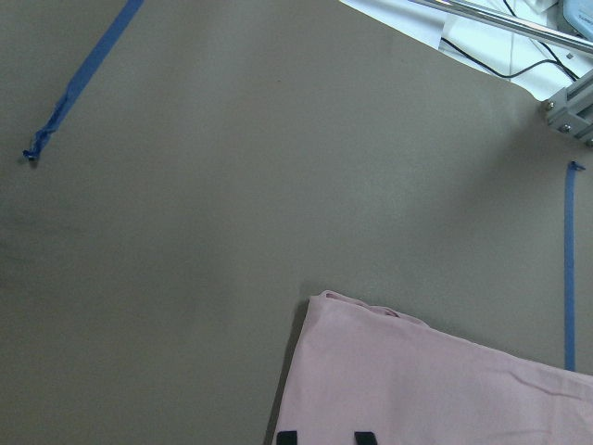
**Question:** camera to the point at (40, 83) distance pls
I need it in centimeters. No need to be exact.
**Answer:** about 28 centimeters

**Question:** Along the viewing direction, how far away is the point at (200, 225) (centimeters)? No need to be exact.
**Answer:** about 27 centimeters

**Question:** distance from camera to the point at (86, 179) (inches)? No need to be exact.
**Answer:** about 10 inches

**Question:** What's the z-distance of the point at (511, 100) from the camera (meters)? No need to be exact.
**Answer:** about 0.41 meters

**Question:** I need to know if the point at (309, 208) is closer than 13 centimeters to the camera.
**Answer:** nope

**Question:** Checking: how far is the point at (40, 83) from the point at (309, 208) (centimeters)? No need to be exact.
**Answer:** about 19 centimeters

